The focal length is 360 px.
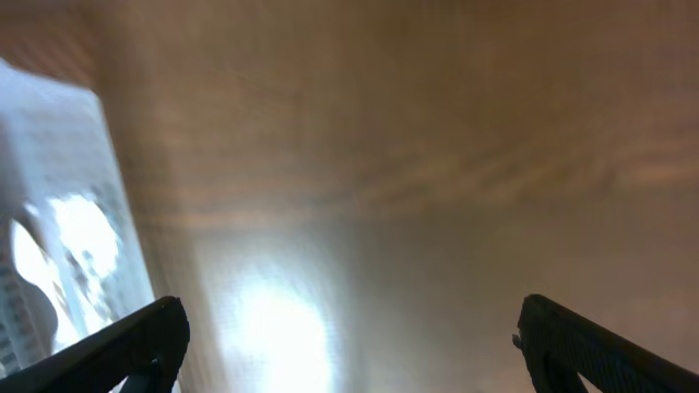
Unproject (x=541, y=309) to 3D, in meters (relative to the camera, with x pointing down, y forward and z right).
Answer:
(0.028, 0.086, 0.048)

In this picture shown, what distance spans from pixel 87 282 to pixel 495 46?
0.395m

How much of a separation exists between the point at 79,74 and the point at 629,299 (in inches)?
19.91

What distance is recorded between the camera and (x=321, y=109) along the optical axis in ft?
0.937

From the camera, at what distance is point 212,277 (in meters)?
0.312

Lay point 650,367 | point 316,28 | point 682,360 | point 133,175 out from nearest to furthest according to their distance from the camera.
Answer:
1. point 650,367
2. point 316,28
3. point 133,175
4. point 682,360

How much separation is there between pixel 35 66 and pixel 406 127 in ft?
0.990

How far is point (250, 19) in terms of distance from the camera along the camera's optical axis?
0.898 feet

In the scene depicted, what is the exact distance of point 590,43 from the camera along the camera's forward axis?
0.275 meters

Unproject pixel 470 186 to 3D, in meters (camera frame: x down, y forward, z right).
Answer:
(-0.007, 0.296, 0.103)

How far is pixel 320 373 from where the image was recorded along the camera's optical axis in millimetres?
328

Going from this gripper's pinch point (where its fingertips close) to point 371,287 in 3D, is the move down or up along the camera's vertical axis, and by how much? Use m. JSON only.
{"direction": "down", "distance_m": 0.047}

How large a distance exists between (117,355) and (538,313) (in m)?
0.094

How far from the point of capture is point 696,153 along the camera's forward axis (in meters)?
0.289

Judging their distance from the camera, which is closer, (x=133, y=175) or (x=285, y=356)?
(x=133, y=175)

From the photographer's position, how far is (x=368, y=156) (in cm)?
29.2

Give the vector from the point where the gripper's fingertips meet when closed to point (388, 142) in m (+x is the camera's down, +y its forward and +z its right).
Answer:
(-0.078, 0.195, 0.034)

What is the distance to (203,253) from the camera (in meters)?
0.308

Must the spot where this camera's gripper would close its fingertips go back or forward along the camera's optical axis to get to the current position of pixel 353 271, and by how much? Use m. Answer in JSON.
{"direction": "forward", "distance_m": 0.215}

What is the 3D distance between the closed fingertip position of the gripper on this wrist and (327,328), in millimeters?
242

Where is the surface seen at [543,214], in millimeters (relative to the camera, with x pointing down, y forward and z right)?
(17, 300, 167)

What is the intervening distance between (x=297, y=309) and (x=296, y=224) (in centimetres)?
7.9

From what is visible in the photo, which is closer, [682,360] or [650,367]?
[650,367]

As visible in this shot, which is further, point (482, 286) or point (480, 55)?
point (482, 286)

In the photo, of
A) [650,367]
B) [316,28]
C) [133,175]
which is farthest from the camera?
[133,175]

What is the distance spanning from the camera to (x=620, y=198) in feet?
0.973

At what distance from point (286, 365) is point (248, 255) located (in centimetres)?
11.0
